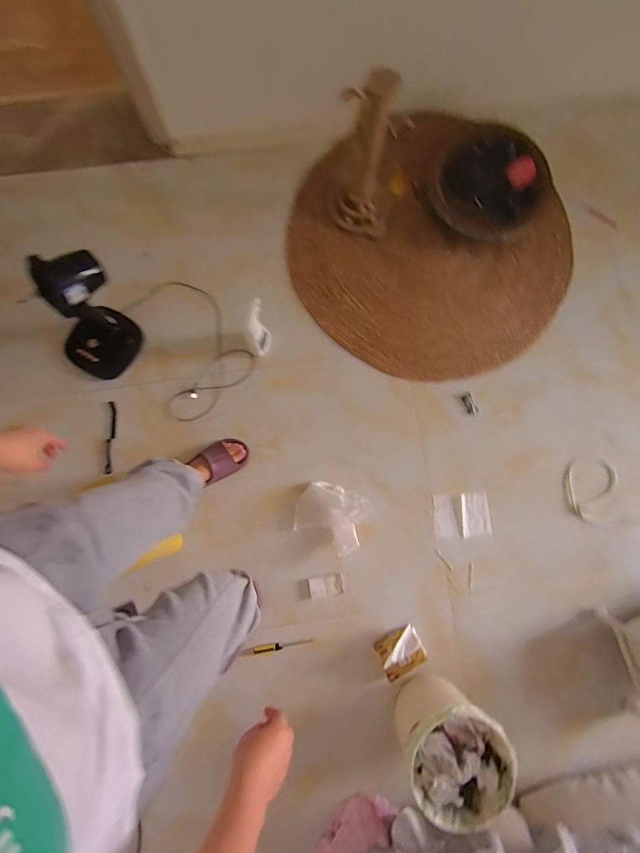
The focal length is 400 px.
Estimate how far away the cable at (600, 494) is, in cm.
126.2
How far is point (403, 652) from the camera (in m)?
1.117
